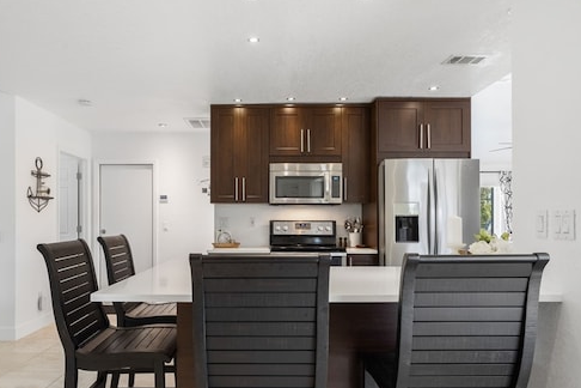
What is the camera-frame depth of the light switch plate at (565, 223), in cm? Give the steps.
Opposite edges: (563, 209), (563, 240)
Real size across the line of sight: about 11.3 cm
Apparent size = 240 - 209 = 31 px
Focal length: about 450 px
Distance from the camera = focal length * real size / apparent size = 450 * 11.3 / 31 = 164.0 cm
